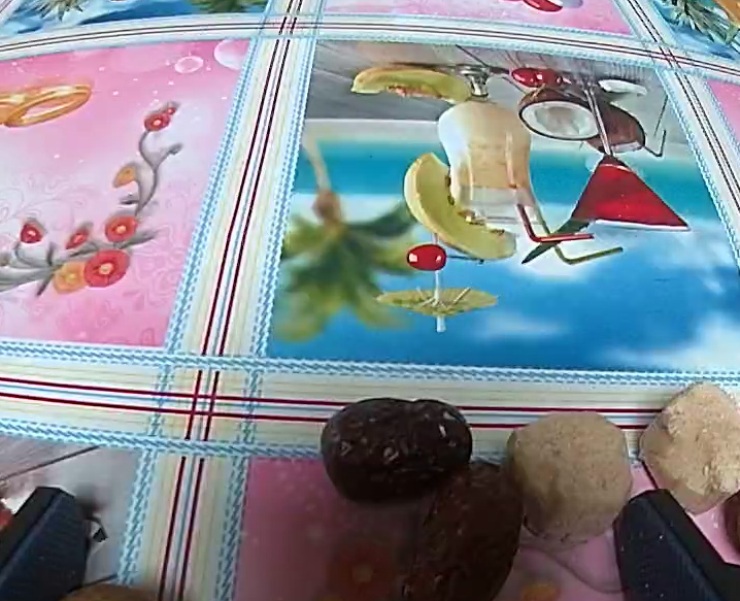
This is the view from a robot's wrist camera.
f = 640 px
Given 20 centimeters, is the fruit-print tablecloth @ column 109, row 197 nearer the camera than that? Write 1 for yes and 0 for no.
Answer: 1
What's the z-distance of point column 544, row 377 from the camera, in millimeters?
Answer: It's roughly 131 millimeters from the lens.
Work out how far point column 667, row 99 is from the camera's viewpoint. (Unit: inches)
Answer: Close to 7.8 inches.
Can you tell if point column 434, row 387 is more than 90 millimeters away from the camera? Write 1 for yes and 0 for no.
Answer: 1
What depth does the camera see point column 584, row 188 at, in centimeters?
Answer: Close to 16.8 centimeters.
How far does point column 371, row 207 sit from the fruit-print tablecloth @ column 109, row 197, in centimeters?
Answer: About 7.1 centimeters apart.
